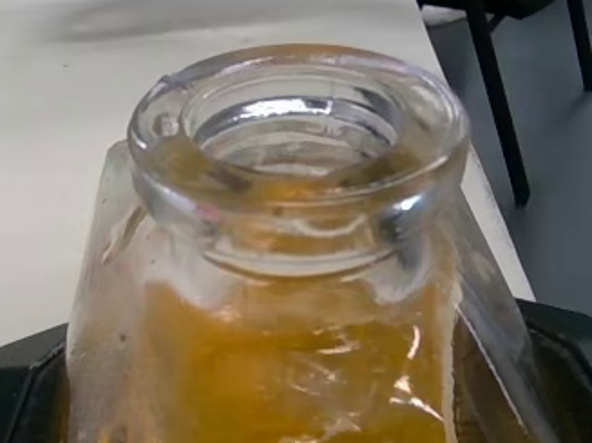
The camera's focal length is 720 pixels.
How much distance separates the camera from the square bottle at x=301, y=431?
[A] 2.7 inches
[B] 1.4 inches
A
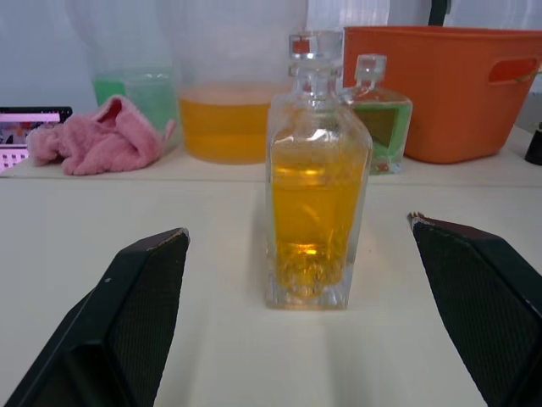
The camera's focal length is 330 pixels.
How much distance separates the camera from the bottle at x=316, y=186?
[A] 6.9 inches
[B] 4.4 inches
A
